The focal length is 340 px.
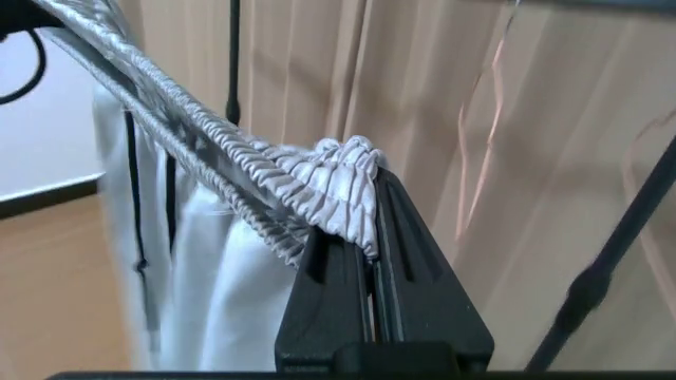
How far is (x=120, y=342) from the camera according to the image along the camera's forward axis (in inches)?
42.52

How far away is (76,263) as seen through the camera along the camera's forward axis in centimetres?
136.4

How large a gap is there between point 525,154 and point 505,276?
0.874ft

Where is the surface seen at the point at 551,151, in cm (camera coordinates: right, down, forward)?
(38.0, -7.0, 60.0)

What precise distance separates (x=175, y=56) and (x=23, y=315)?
1.034 meters

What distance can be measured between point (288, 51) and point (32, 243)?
1.429m

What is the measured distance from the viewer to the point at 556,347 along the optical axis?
0.438 meters

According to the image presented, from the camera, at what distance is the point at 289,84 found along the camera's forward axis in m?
0.841

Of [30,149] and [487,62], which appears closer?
[487,62]

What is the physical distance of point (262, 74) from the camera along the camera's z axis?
939 mm

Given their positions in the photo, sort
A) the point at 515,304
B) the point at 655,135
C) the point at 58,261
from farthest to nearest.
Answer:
the point at 58,261 → the point at 515,304 → the point at 655,135

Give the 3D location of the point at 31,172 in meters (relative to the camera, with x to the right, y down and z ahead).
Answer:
(-1.507, -0.094, 1.686)

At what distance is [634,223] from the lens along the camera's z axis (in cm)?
35.0

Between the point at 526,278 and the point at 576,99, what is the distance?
35.8 cm

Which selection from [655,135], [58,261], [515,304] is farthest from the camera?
[58,261]

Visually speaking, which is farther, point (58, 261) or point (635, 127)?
point (58, 261)

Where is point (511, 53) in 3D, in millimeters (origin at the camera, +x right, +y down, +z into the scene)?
(305, -239, 591)

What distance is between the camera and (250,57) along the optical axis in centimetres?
92.2

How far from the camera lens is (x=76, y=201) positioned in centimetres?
172.8

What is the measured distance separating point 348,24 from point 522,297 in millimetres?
685

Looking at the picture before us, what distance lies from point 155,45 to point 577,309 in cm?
131.1

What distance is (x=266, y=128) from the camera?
1007mm

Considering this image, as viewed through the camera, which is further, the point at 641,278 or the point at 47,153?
the point at 47,153
